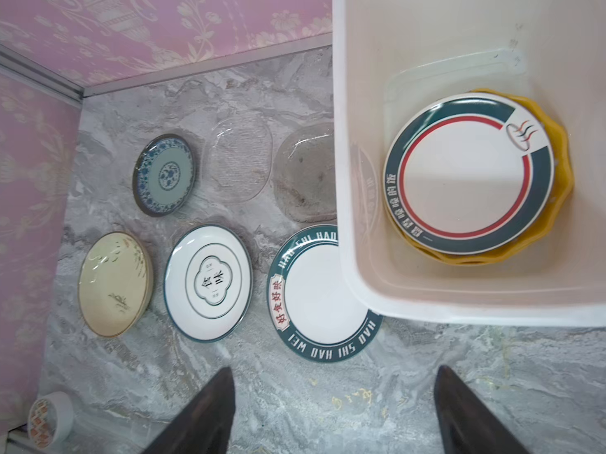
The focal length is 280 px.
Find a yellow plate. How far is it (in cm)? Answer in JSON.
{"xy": [540, 228], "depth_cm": 29.2}
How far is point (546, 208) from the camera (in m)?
0.293
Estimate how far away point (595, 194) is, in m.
0.253
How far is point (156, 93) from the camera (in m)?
0.580
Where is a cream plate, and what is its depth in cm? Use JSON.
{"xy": [115, 282], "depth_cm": 54.2}
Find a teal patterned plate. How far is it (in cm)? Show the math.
Pixel: (164, 170)
Edges: (163, 135), (163, 215)
Span in the image = 215 - 135 = 80 px
Real span ≈ 14.6 cm
Distance = focal length × real span / span in the image = 280 × 14.6 / 80 = 51.1 cm
